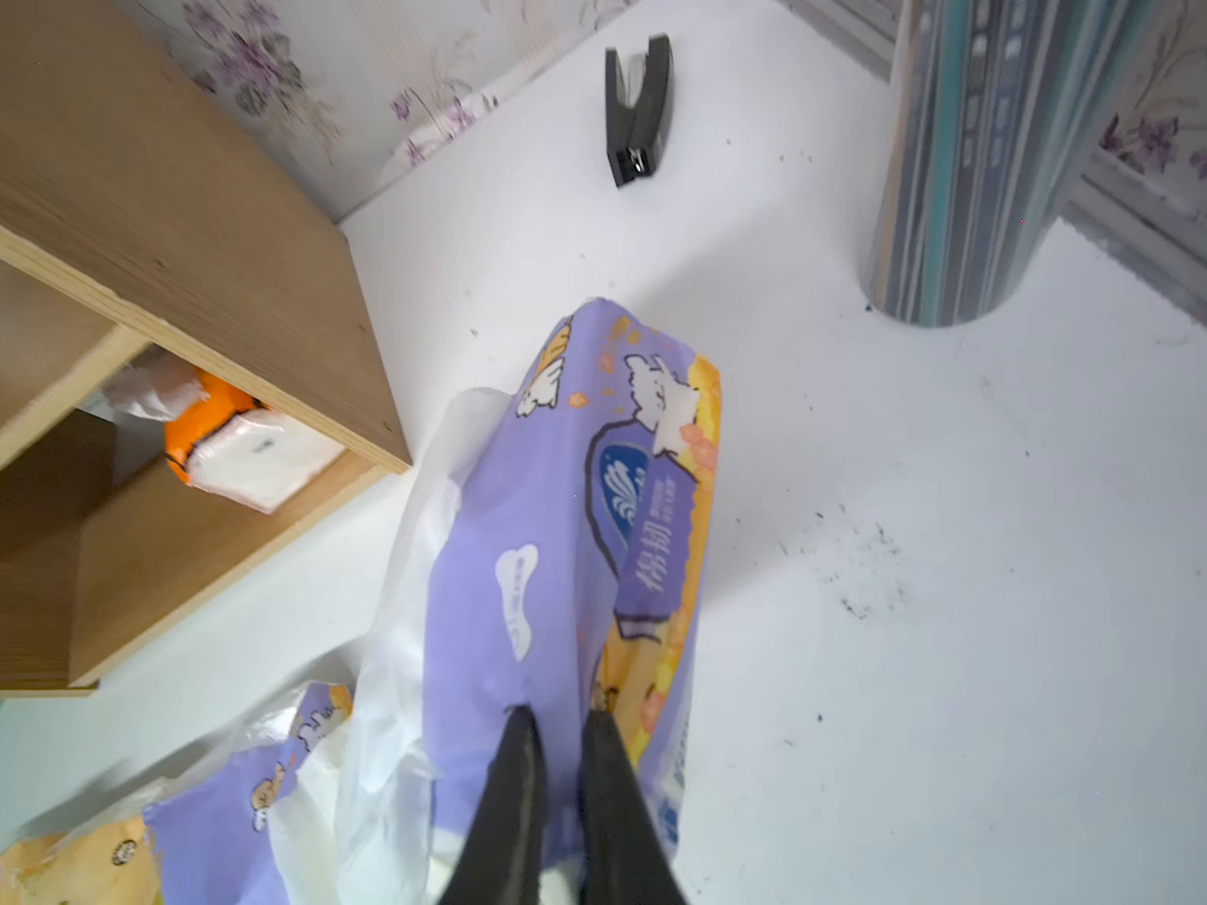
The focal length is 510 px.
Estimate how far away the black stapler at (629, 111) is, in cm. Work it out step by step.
Actual size ≈ 4.3 cm
Endpoints: (606, 111), (668, 111)
Size in the image = 668 - 606 = 62 px
Distance = focal length · actual size / size in the image = 510 · 4.3 / 62 = 35.4 cm
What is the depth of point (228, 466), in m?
0.30
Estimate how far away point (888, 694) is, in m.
0.21
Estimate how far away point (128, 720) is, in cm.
36.1
